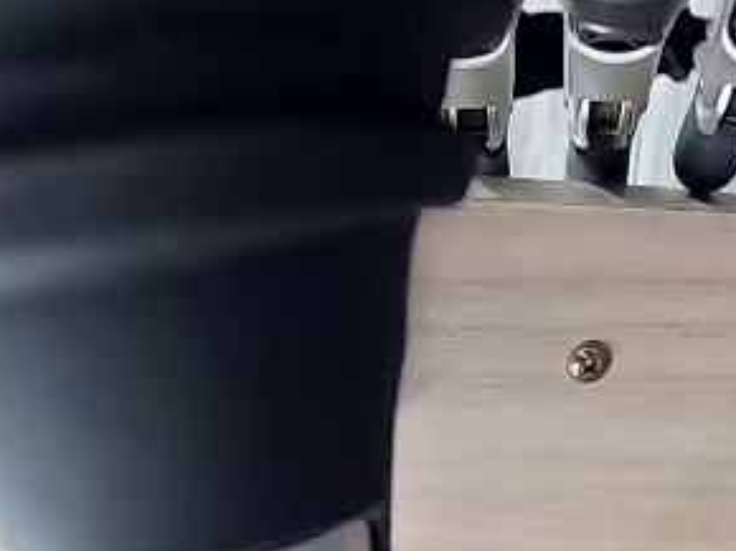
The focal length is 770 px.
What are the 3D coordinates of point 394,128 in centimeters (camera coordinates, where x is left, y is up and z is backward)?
(-0.2, 1.0, -5.5)

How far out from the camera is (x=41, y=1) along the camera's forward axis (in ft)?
0.159

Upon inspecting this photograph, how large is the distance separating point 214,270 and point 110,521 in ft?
0.071

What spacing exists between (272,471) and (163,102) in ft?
0.084

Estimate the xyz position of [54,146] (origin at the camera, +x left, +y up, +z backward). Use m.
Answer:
(0.019, 0.008, -0.053)

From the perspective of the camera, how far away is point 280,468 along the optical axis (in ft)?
0.186

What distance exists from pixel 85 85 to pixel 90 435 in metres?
0.024

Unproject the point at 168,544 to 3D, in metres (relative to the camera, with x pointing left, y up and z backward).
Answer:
(0.015, -0.020, -0.058)

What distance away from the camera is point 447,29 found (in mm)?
60

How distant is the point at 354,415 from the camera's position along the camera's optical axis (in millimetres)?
60

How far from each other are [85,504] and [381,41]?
0.039m

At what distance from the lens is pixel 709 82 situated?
0.477 feet

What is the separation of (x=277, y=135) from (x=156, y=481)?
26 millimetres

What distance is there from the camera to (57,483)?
59 mm

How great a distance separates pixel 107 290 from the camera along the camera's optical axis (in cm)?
5.4

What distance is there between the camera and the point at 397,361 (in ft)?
0.221

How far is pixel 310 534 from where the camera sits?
6.0 centimetres
